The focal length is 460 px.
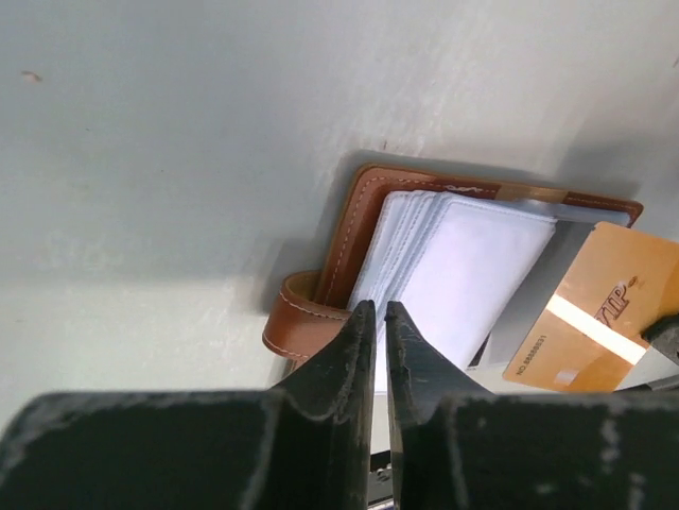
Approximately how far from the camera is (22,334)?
12.6 cm

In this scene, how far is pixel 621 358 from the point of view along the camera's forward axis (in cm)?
19.3

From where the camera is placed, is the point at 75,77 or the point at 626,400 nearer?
the point at 626,400

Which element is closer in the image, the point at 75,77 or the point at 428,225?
the point at 75,77

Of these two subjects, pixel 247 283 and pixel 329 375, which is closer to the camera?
pixel 329 375

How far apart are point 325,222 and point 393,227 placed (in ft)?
0.069

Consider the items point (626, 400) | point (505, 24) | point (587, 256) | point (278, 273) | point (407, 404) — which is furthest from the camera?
point (587, 256)

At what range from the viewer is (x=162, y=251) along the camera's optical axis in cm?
12.7

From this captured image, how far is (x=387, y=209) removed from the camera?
0.455ft

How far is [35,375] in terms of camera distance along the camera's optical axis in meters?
0.135

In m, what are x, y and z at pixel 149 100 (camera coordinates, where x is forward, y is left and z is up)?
(0.103, 0.041, 0.034)

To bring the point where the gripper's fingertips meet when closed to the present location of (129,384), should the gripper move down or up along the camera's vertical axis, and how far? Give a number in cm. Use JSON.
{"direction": "down", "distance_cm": 2.3}

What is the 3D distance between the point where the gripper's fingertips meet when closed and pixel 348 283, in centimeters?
1.4

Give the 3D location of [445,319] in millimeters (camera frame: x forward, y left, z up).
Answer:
(173, -41, -25)

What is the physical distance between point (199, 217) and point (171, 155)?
1.9 cm

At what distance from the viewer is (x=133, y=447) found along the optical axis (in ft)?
0.107

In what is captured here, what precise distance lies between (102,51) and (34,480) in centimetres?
8.8

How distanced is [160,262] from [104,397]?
98 millimetres

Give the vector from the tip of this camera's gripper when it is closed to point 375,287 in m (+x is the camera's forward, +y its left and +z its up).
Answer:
(0.003, 0.001, 0.008)

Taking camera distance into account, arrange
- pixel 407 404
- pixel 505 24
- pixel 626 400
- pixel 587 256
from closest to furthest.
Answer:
pixel 626 400 → pixel 407 404 → pixel 505 24 → pixel 587 256

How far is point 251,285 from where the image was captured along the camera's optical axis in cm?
14.6

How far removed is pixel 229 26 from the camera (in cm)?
10.0

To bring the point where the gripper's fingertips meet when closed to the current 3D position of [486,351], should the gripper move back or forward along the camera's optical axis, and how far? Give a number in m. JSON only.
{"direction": "forward", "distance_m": 0.076}

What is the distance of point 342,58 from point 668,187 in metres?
0.196

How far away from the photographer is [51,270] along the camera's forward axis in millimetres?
118

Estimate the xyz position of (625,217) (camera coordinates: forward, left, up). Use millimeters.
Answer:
(198, -133, 18)

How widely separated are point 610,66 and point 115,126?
0.156m
